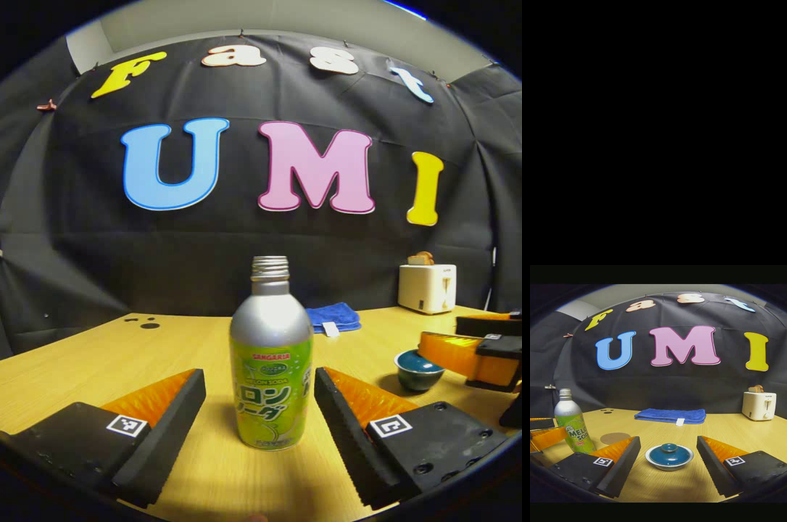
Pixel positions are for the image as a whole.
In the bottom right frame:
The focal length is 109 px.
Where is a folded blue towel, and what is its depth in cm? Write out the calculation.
Position in the image: (670, 415)
Opposite edges: (634, 416), (705, 417)
Size in pixels = √((705 - 634)² + (417 - 416)²) = 71 px
Real size ≈ 34.2 cm
Depth = focal length × real size / size in pixels = 109 × 34.2 / 71 = 52.5 cm
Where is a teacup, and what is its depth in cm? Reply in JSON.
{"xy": [669, 457], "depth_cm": 15.2}
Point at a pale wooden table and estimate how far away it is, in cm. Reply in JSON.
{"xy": [724, 433], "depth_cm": 32.6}
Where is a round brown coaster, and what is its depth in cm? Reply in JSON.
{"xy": [615, 438], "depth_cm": 29.2}
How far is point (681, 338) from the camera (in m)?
0.471
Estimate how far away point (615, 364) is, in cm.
57.1
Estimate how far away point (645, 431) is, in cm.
37.4
